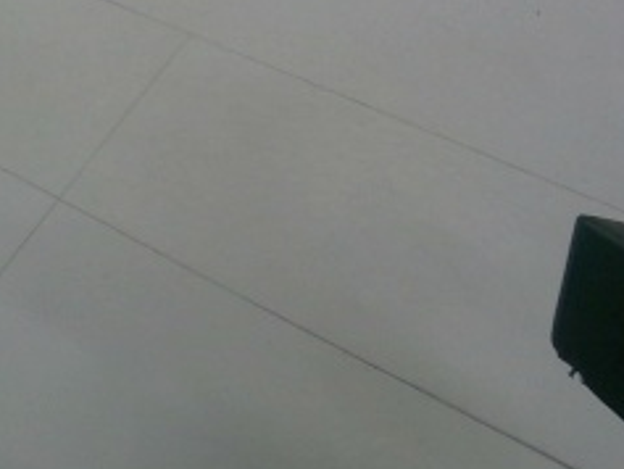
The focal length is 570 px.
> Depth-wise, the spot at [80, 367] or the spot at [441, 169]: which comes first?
the spot at [80, 367]
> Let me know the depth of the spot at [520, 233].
215 millimeters
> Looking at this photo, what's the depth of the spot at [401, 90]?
236 millimeters
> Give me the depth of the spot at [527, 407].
190 millimeters
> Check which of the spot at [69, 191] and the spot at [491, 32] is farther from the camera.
the spot at [491, 32]
